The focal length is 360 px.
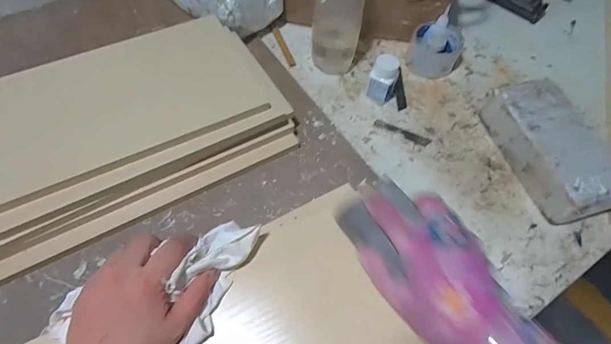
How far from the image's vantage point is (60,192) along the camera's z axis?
1.349 feet

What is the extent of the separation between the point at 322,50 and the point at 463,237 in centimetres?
39.0

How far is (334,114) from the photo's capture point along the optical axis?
585 mm

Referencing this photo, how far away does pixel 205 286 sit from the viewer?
307mm

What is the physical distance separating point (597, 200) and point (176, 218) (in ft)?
1.75

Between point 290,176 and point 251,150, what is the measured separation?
0.07 m

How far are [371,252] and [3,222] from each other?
1.322 feet

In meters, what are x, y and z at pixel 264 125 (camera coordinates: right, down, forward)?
(-0.056, -0.064, 0.496)

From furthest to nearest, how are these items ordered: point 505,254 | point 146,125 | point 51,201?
point 146,125 → point 505,254 → point 51,201

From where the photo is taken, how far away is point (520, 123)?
514mm

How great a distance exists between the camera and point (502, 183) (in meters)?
0.53

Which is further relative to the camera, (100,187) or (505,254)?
(505,254)

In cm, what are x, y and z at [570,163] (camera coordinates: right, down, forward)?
(34.4, -1.1, 47.0)

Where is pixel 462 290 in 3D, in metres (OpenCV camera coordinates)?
(0.119, 0.090, 0.274)

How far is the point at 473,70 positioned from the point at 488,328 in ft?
1.71

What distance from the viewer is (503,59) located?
66.5 centimetres

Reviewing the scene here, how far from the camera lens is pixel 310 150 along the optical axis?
0.53 metres

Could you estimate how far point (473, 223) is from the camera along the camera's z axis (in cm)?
49.4

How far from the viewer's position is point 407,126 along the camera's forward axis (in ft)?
1.90

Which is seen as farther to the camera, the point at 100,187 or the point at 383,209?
the point at 100,187

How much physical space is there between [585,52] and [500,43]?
0.519ft

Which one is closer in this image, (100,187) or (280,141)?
(100,187)

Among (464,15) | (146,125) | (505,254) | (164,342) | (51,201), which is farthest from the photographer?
(464,15)
